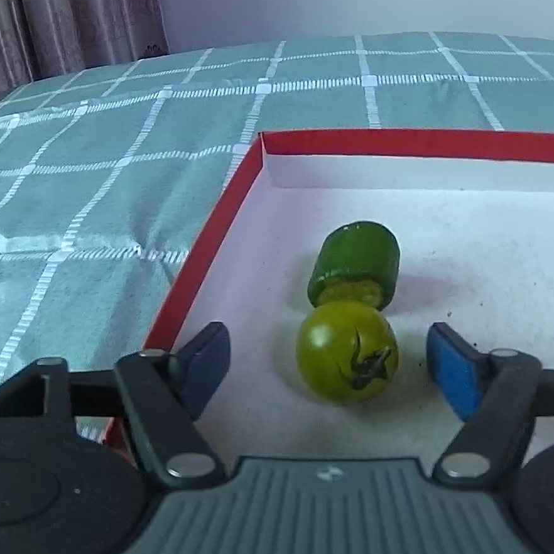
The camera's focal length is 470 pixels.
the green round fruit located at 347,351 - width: 3.2 cm.
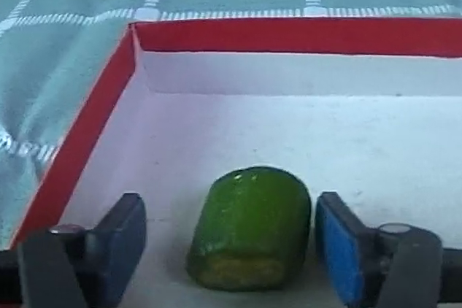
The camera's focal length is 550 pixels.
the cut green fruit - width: 3.1 cm.
